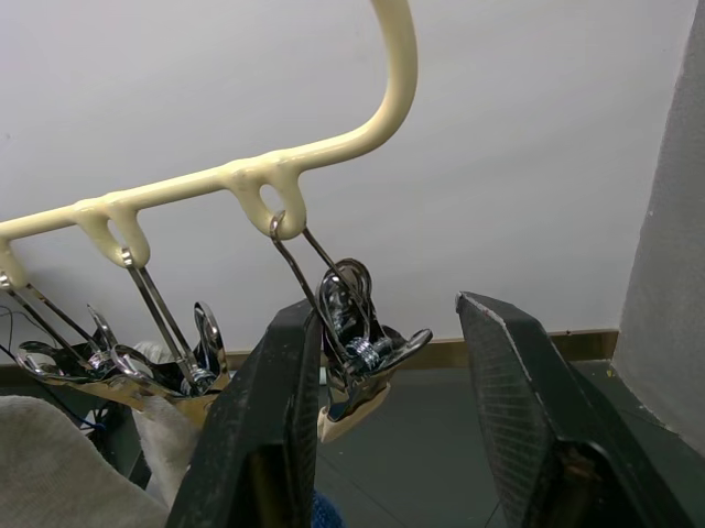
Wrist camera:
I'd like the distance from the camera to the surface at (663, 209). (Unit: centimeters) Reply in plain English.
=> The camera sees the surface at (663, 209) at a depth of 73.8 cm.
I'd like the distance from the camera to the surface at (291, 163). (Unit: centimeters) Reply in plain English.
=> The camera sees the surface at (291, 163) at a depth of 11.6 cm.
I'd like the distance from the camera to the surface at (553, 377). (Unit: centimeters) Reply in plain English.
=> The camera sees the surface at (553, 377) at a depth of 6.7 cm.
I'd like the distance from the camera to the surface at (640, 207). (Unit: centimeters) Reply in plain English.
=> The camera sees the surface at (640, 207) at a depth of 82.4 cm.
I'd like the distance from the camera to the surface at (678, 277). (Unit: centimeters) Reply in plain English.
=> The camera sees the surface at (678, 277) at a depth of 74.2 cm.
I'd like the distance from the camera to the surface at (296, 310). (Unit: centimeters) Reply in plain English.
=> The camera sees the surface at (296, 310) at a depth of 9.2 cm.
